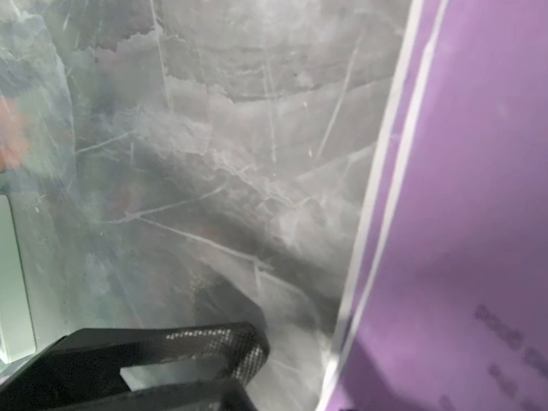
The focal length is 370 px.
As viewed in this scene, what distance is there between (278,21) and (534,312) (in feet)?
0.31

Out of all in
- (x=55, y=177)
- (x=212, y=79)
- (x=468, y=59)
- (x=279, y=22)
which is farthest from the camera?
(x=55, y=177)

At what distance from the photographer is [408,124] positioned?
3.44 inches

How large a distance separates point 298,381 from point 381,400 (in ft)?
0.10

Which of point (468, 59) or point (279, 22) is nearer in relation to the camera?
point (468, 59)

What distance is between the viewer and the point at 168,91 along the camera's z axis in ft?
0.48

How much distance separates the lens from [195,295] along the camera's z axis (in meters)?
0.15

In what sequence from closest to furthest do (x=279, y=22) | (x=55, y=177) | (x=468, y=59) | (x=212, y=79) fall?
(x=468, y=59)
(x=279, y=22)
(x=212, y=79)
(x=55, y=177)

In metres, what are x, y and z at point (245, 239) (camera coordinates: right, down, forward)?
(-0.009, 0.011, 0.128)

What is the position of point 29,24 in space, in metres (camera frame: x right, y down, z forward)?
(-0.153, -0.105, 0.234)

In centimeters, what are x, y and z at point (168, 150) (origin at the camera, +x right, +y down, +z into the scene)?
(-4.3, -2.1, 15.2)

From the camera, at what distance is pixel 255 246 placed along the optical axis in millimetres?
126

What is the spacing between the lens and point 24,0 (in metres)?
0.23

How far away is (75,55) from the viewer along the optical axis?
198mm

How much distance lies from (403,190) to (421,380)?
4.6 cm

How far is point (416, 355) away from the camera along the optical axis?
0.09m

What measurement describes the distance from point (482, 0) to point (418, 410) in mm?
90

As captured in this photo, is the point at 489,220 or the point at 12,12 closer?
the point at 489,220

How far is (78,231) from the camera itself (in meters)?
0.23

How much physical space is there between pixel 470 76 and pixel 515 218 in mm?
29

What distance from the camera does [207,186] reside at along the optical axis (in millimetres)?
138

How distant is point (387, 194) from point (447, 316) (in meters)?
0.03
